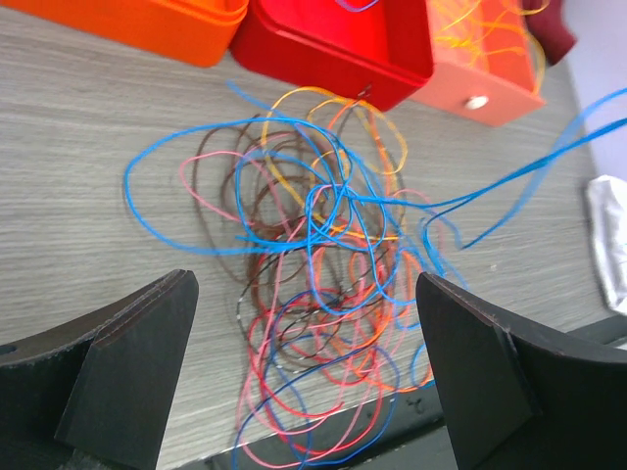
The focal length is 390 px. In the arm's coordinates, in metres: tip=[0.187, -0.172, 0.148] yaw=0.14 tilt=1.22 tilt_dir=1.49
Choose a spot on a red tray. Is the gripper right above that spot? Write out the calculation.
Red tray: at (304, 43)
Where the gripper would land: (204, 311)
Error right in the image ≈ 0.045 m
Error up in the image ≈ 0.200 m
Image right, in the arm's axes = (cos(yaw), sin(yaw)) = (cos(0.14), sin(0.14)) = (0.990, 0.140)
Image up, in the arm's axes = (-sin(yaw), cos(yaw)) = (-0.140, 0.990)
Move = error right × image right + error up × image up = 0.045 × (0.990, 0.140) + 0.200 × (-0.140, 0.990) = (0.017, 0.204) m
Goal = tip + move = (0.187, -0.172) + (0.017, 0.204) = (0.204, 0.032) m
Length of the move = √(0.017² + 0.204²) = 0.205 m
Lined up (within 0.02 m)? 0.205 ≥ 0.02, so no
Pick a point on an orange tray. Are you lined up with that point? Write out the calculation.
Orange tray: at (190, 31)
Where the gripper would land: (204, 311)
Error right in the image ≈ -0.035 m
Error up in the image ≈ 0.185 m
Image right, in the arm's axes = (cos(yaw), sin(yaw)) = (cos(0.14), sin(0.14)) = (0.990, 0.140)
Image up, in the arm's axes = (-sin(yaw), cos(yaw)) = (-0.140, 0.990)
Move = error right × image right + error up × image up = -0.035 × (0.990, 0.140) + 0.185 × (-0.140, 0.990) = (-0.061, 0.178) m
Goal = tip + move = (0.187, -0.172) + (-0.061, 0.178) = (0.126, 0.006) m
Length of the move = √((-0.061)² + 0.178²) = 0.188 m
Lined up (within 0.02 m)? 0.188 ≥ 0.02, so no
